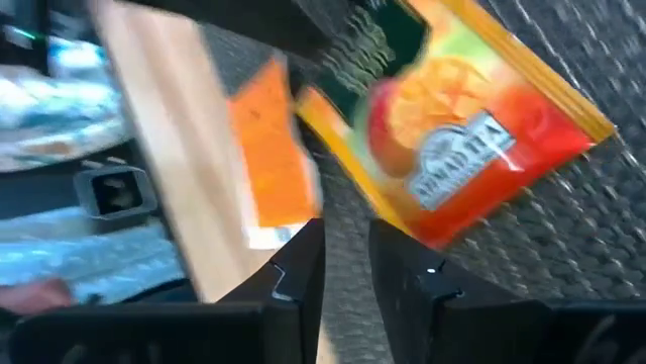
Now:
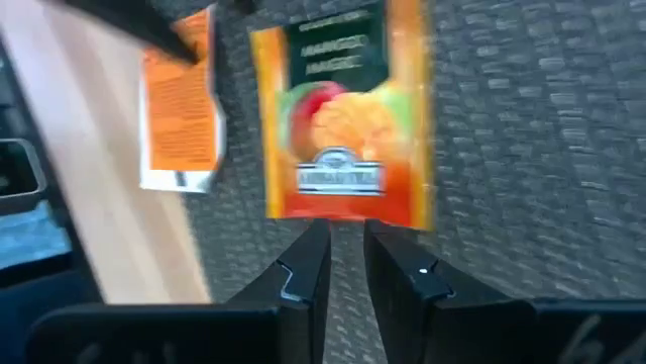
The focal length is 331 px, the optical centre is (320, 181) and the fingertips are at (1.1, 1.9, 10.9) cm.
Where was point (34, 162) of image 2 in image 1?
[143, 181]
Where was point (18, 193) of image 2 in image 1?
[131, 208]
